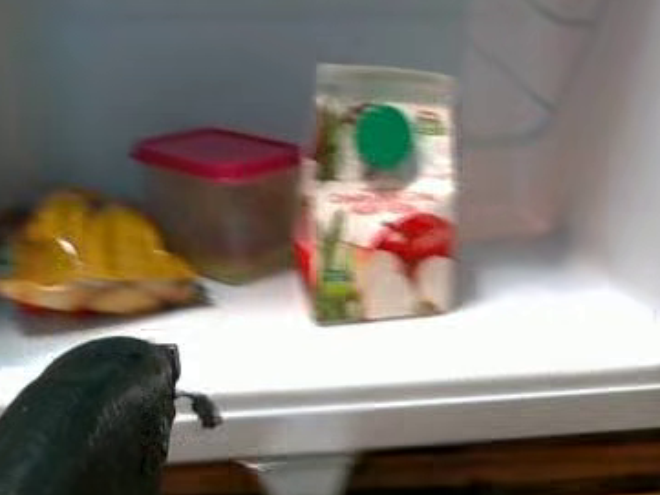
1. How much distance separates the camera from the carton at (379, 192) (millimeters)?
Maybe 343 mm.
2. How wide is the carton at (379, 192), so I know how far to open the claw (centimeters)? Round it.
I'd say 7 cm.
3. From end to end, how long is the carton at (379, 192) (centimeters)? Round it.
It's about 12 cm long.
